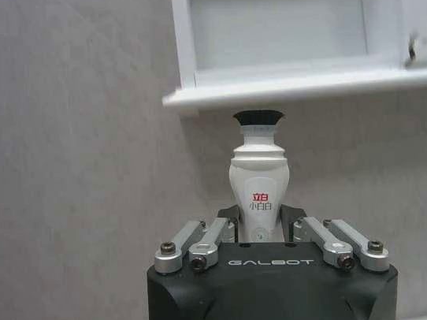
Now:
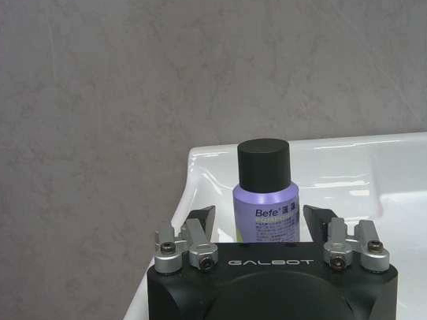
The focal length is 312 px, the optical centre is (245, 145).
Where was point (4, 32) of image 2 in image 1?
[112, 272]
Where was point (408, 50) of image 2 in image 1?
[409, 265]
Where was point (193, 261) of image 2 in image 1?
moved
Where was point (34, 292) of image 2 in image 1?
out of view
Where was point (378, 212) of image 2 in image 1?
out of view
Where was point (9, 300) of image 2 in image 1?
out of view
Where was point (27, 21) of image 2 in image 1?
[131, 263]
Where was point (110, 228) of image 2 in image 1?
out of view
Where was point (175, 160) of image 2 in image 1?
out of view
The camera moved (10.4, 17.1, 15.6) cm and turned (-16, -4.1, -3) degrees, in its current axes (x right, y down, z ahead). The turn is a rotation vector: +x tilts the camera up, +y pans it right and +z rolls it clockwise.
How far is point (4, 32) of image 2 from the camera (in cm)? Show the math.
Same point in image 1: (112, 272)
Lens distortion: small
With the camera's turn undone = (112, 272) rotated by (16, 4.1, 3) degrees = (142, 171)
Shift in y = 171 - 32 = 139 px
Pixels from centre = 171 - 145 = 26 px
Depth = (focal length * move down - pixels from centre * move ahead) / shift = (312 * 17.1 - 26 * 15.6) / 139 = (5335.2 - 405.6) / 139 = 4929.6 / 139 = 35.5 cm
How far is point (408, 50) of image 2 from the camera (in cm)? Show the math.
Same point in image 1: (409, 265)
Lens distortion: small
With the camera's turn undone = (409, 265) rotated by (16, 4.1, 3) degrees = (422, 184)
Shift in y = 184 - 50 = 134 px
Pixels from centre = 184 - 145 = 39 px
Depth = (focal length * move down - pixels from centre * move ahead) / shift = (312 * 17.1 - 39 * 15.6) / 134 = (5335.2 - 608.4) / 134 = 4726.8 / 134 = 35.3 cm
